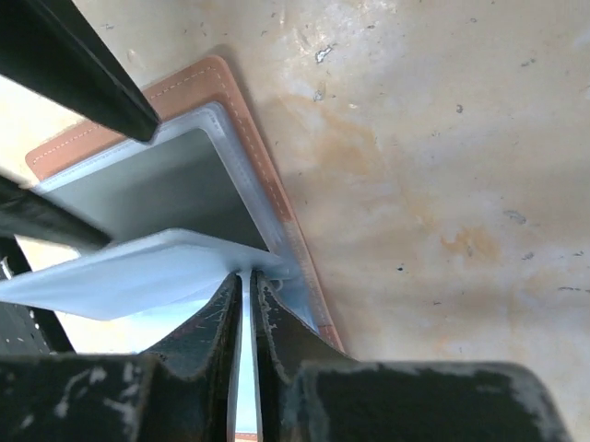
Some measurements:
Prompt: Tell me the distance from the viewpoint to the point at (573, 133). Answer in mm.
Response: The distance between the lens and the point at (573, 133) is 106 millimeters.

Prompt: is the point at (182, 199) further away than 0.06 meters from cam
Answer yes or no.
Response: Yes

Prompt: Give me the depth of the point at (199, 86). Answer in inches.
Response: From the viewpoint of this photo, the point at (199, 86) is 5.1 inches away.

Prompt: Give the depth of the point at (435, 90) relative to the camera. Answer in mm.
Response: The point at (435, 90) sits 111 millimeters from the camera.

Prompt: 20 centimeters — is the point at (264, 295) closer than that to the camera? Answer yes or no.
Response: Yes

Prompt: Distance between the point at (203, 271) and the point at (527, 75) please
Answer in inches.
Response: The real-world distance between the point at (203, 271) and the point at (527, 75) is approximately 4.5 inches.

